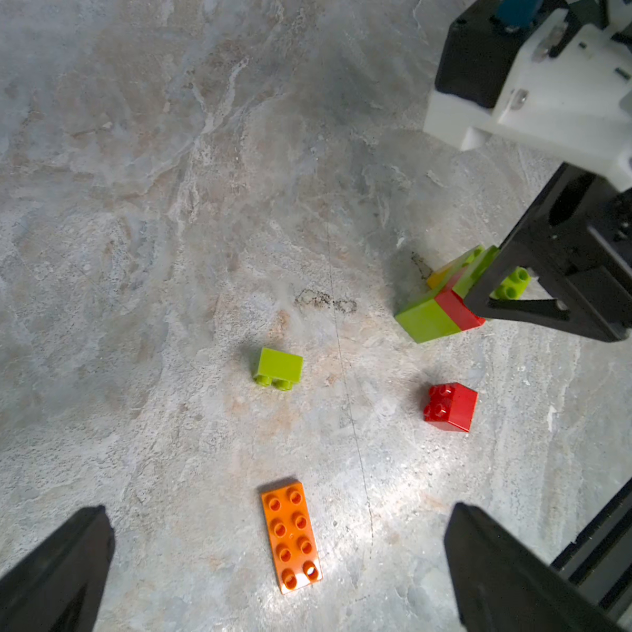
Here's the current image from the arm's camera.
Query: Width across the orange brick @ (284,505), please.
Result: Approx. 3.2 centimetres.
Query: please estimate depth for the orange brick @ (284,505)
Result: Approx. 26.0 centimetres.
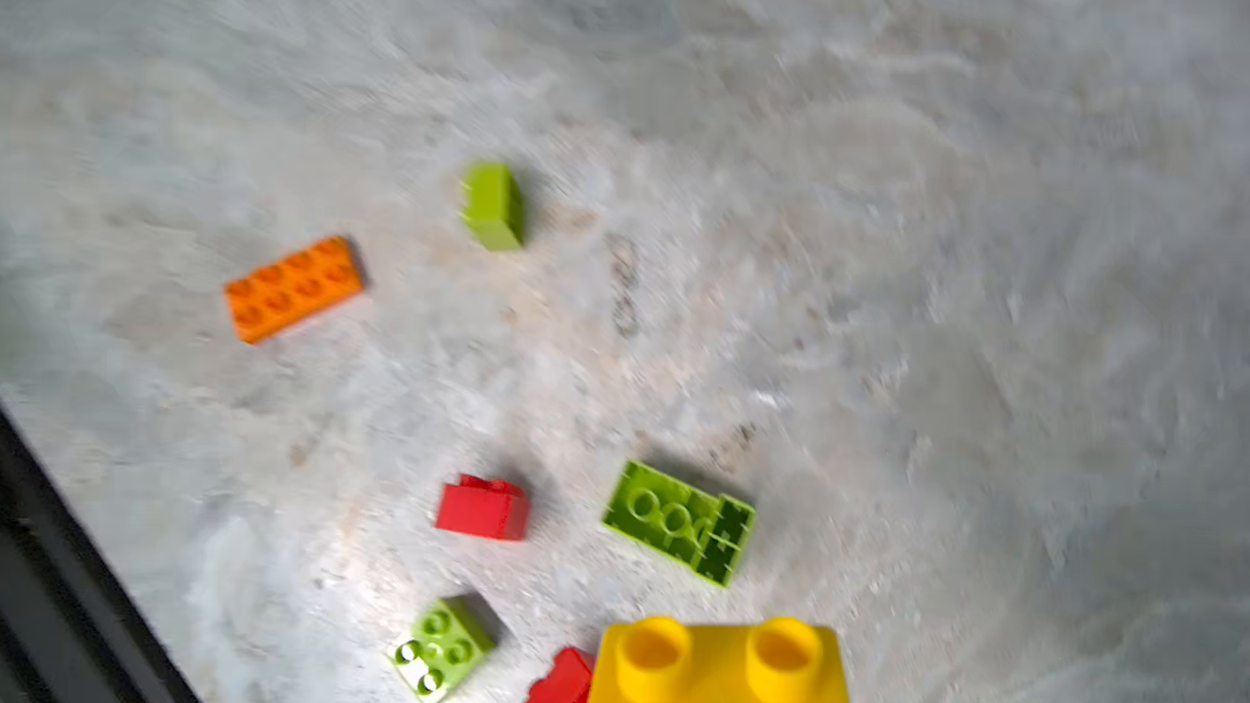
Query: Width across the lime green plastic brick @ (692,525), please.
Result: Approx. 3.3 centimetres.
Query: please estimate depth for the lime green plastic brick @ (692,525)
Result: Approx. 29.6 centimetres.
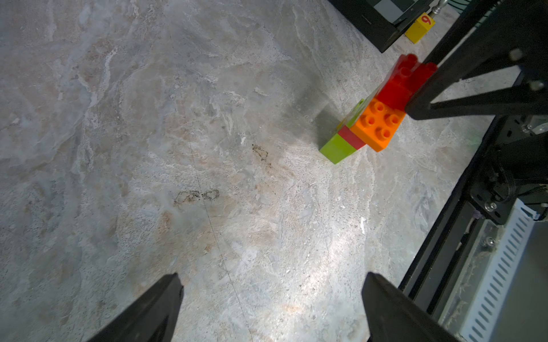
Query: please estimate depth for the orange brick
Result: Approx. 16.8 centimetres.
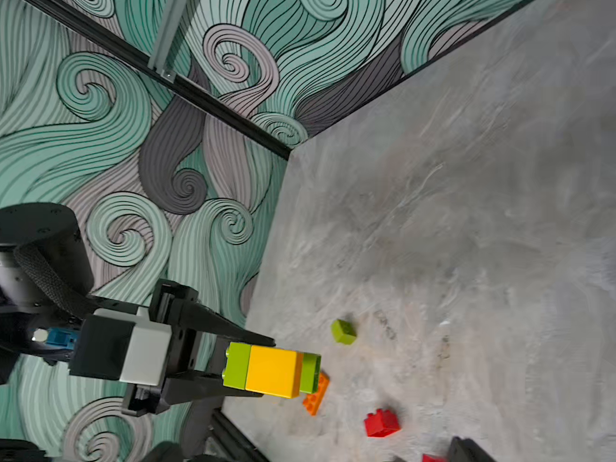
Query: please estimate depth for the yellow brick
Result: Approx. 24.5 centimetres.
